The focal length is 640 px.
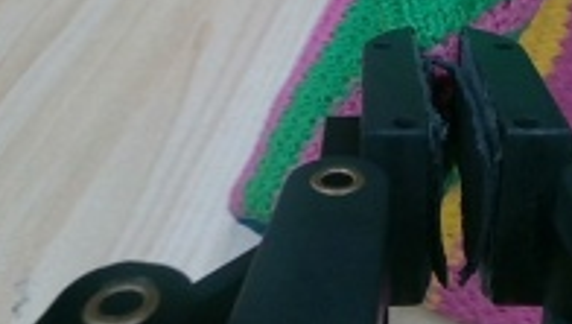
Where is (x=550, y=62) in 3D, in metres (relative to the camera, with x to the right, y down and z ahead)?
(0.077, -0.029, 0.174)

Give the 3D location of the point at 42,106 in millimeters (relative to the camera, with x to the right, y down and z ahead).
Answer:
(-82, -20, 233)

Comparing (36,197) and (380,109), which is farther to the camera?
(36,197)

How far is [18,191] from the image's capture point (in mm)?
219

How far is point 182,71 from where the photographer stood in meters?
0.222

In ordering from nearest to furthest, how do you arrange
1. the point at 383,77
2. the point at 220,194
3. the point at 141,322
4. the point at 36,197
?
the point at 141,322, the point at 383,77, the point at 220,194, the point at 36,197

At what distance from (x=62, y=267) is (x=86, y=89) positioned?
6.3 cm

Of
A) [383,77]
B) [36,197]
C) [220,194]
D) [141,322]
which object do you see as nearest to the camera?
[141,322]

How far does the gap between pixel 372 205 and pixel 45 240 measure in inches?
6.32

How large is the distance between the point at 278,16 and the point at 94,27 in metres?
0.071

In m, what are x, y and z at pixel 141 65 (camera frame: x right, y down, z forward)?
(-0.049, -0.034, 0.228)

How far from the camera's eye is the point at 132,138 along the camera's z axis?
215 mm

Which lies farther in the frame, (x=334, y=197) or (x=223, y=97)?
(x=223, y=97)

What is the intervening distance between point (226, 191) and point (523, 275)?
0.128 meters

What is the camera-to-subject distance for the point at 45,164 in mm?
221

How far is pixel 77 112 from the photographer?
0.745 feet

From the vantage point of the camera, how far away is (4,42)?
10.01 inches

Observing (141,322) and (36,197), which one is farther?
(36,197)

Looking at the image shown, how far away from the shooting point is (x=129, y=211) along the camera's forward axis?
20.2 centimetres

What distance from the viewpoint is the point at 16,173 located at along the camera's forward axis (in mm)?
223

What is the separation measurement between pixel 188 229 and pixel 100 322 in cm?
13.3

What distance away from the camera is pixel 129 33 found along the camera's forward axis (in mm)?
237

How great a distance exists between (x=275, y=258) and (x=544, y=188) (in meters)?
0.033
